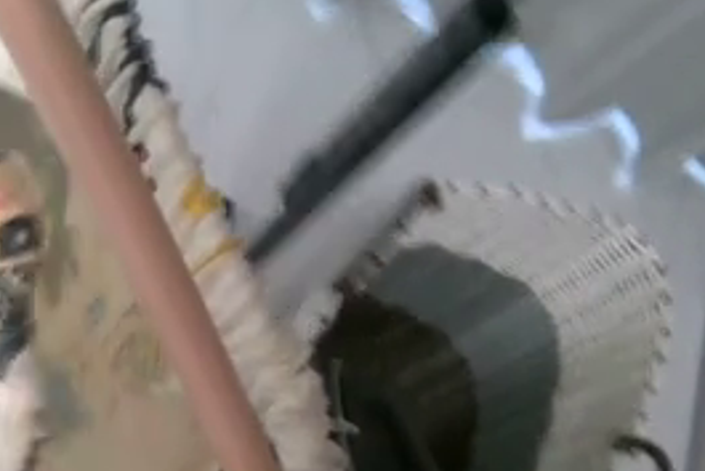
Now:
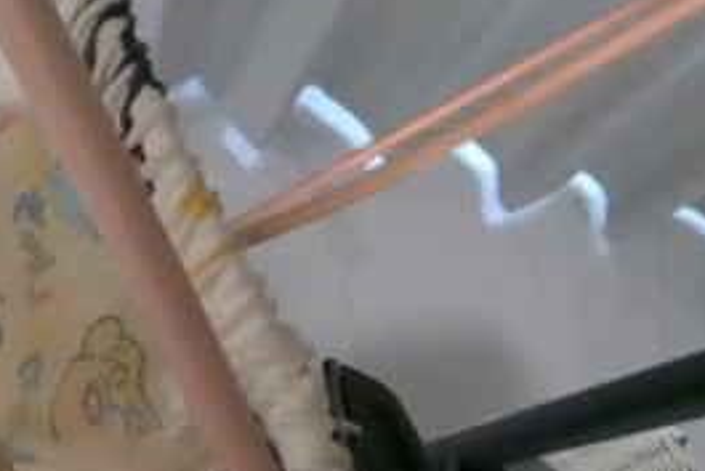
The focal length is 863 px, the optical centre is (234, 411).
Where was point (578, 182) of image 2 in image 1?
[614, 119]
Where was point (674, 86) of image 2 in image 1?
out of view
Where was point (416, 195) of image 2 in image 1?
[464, 88]
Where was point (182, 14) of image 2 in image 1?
out of view
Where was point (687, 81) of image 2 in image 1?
out of view
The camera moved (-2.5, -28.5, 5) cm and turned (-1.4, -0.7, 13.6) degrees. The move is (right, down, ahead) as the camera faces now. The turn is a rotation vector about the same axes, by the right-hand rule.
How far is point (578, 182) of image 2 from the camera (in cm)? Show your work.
Match in image 1: (614, 119)
Lens distortion: small
With the camera's turn undone = (614, 119) rotated by (1.4, 0.7, -13.6) degrees = (547, 10)
Shift in y = 10 - 182 = -172 px
Pixels from centre = 10 - 411 = -401 px
Depth = (focal length * move down - pixels from centre * move ahead) / shift = (863 * (-28.5) - (-401) * 5) / (-172) = (-24595.5 - (-2005)) / (-172) = -22590.5 / (-172) = 131.3 cm
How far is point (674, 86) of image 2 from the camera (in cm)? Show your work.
Match in image 1: out of view, so can't triangulate
Depth by eye: about 101.3 cm
